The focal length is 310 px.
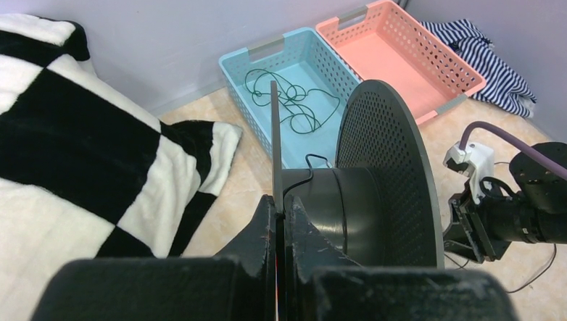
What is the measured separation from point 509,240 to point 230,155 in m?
0.435

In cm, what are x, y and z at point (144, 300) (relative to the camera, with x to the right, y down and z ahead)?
(-1.4, 1.4, 3.1)

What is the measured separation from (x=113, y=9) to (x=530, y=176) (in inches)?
22.81

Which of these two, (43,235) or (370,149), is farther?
(43,235)

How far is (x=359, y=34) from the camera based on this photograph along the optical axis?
2.421 feet

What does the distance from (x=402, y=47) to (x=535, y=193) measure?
504mm

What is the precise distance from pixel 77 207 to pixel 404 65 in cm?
68.6

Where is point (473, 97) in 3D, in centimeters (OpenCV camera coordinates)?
(41.1, -13.6, 67.3)

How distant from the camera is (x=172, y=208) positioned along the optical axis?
445 mm

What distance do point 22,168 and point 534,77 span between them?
913 millimetres

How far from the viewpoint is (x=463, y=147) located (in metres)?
0.402

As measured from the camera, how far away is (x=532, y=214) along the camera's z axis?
1.128 feet

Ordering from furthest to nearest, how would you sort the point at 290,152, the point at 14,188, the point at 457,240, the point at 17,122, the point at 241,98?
the point at 290,152 → the point at 241,98 → the point at 457,240 → the point at 17,122 → the point at 14,188

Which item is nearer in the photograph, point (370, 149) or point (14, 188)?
point (370, 149)

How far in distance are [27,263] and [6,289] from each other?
25mm

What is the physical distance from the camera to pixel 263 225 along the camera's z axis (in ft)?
0.339

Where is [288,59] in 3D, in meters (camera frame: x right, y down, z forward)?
(0.010, -0.218, 0.674)

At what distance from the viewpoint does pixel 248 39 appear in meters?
0.662

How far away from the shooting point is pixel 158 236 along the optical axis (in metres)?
0.439

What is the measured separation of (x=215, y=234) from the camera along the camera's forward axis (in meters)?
0.512

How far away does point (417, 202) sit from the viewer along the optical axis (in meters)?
0.142

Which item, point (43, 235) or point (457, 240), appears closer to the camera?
point (43, 235)

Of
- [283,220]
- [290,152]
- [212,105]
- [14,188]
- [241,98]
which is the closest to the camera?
[283,220]
